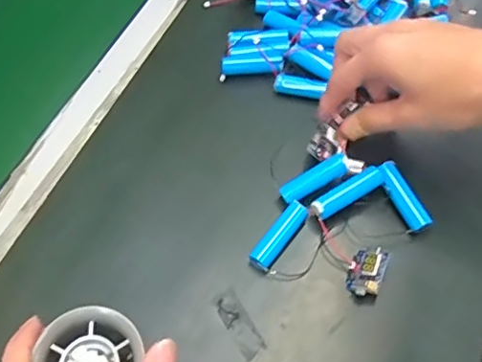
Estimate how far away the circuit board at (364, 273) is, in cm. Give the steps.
Edge pixels: (377, 247), (360, 298)
Real span: about 3.3 cm
Span in the image = sqrt((377 - 360)^2 + (298 - 247)^2) = 54 px
Focal length: about 530 px
Depth = focal length * real span / span in the image = 530 * 3.3 / 54 = 32.4 cm
